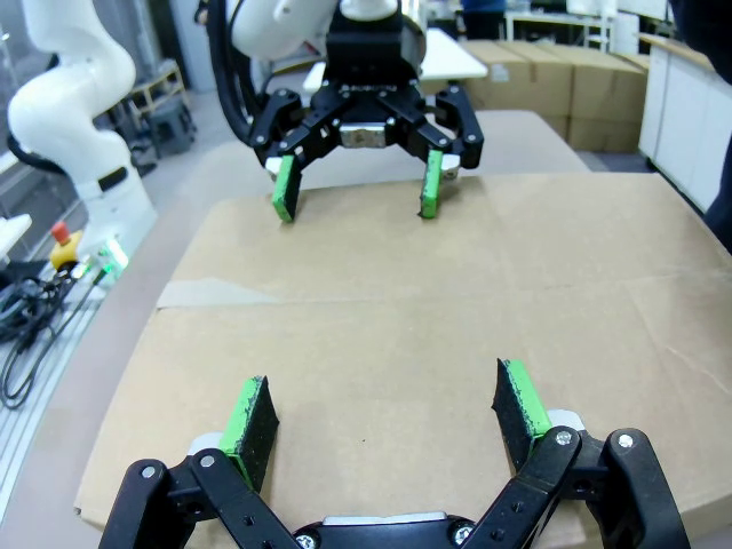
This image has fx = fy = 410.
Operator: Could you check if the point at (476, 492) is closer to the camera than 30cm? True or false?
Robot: True
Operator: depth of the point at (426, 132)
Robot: Approximately 26.8cm.
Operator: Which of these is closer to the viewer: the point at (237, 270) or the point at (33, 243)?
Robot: The closer one is the point at (237, 270).
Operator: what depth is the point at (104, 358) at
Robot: Approximately 34.1cm.
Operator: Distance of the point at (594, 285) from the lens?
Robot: Roughly 18.2cm.
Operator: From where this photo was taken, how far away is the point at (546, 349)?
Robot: I'd say 15.9cm.
